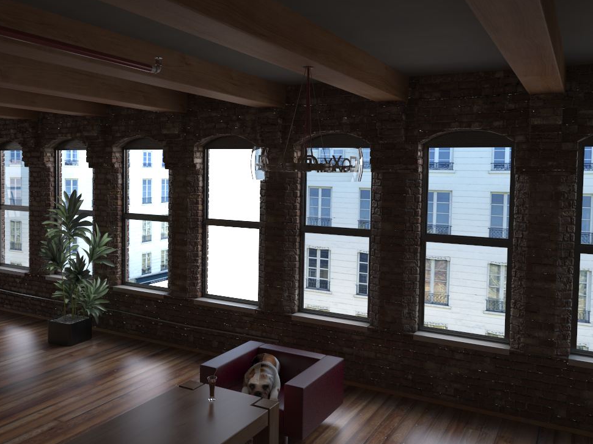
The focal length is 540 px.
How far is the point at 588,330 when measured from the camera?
16.9 feet

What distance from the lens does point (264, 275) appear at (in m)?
6.63

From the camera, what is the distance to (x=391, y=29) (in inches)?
148

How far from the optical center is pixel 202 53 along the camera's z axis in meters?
4.63

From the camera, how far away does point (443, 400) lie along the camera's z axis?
18.7 feet

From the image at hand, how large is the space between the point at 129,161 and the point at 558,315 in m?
5.84

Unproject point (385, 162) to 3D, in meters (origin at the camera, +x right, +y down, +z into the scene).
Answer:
(0.95, -0.64, 5.75)

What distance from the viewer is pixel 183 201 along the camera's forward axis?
715 centimetres

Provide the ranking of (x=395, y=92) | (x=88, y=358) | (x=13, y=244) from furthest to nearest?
(x=13, y=244) → (x=88, y=358) → (x=395, y=92)

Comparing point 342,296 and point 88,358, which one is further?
point 88,358

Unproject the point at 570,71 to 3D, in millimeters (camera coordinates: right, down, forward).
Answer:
(2491, -1369, 4872)

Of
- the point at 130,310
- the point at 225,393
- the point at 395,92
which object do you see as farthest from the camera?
the point at 130,310

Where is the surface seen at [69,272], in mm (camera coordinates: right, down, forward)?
(-3007, 661, 7210)

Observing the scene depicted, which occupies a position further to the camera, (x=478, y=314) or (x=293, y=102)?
(x=293, y=102)

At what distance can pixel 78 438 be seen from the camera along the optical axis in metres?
3.73

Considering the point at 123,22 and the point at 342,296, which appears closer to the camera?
the point at 123,22

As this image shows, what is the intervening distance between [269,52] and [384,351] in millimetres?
3751

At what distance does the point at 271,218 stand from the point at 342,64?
2.79 m

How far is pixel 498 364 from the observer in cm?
541

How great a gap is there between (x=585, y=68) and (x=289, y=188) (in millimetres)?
3271

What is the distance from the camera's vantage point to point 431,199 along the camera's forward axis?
5.79m

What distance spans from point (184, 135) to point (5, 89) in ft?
7.01

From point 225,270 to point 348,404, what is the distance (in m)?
2.40
